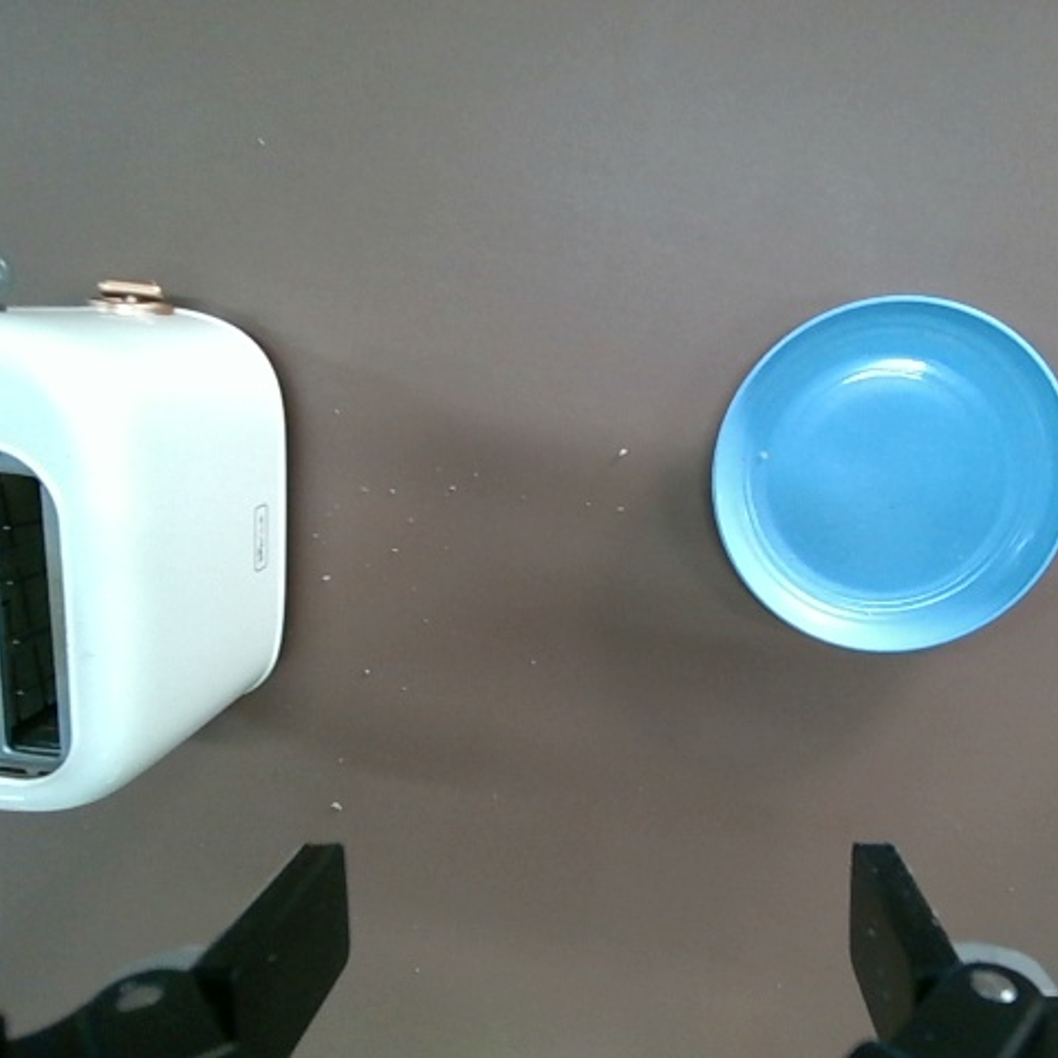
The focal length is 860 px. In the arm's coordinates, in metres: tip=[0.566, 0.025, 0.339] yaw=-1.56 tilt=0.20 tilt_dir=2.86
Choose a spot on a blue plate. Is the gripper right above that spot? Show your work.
Blue plate: at (895, 472)
Where the gripper would land: (671, 478)
Error right in the picture ≈ 0.127 m
Error up in the picture ≈ 0.004 m
Picture right, in the arm's axes = (cos(yaw), sin(yaw)) = (cos(-1.56), sin(-1.56)) = (0.011, -1.000)
Picture up, in the arm's axes = (-sin(yaw), cos(yaw)) = (1.000, 0.011)
Move = error right · picture right + error up · picture up = 0.127 · (0.011, -1.000) + 0.004 · (1.000, 0.011) = (0.005, -0.127) m
Goal = tip + move = (0.566, 0.025) + (0.005, -0.127) = (0.571, -0.102) m
Length of the move = √(0.005² + (-0.127)²) = 0.127 m
Lined up (within 0.02 m)? 0.127 ≥ 0.02, so no
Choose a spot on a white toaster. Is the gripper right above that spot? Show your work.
White toaster: at (115, 424)
Where the gripper would land: (671, 478)
Error right in the picture ≈ -0.224 m
Error up in the picture ≈ 0.056 m
Picture right, in the arm's axes = (cos(yaw), sin(yaw)) = (cos(-1.56), sin(-1.56)) = (0.011, -1.000)
Picture up, in the arm's axes = (-sin(yaw), cos(yaw)) = (1.000, 0.011)
Move = error right · picture right + error up · picture up = -0.224 · (0.011, -1.000) + 0.056 · (1.000, 0.011) = (0.054, 0.225) m
Goal = tip + move = (0.566, 0.025) + (0.054, 0.225) = (0.620, 0.250) m
Length of the move = √(0.054² + 0.225²) = 0.231 m
Lined up (within 0.02 m)? 0.231 ≥ 0.02, so no
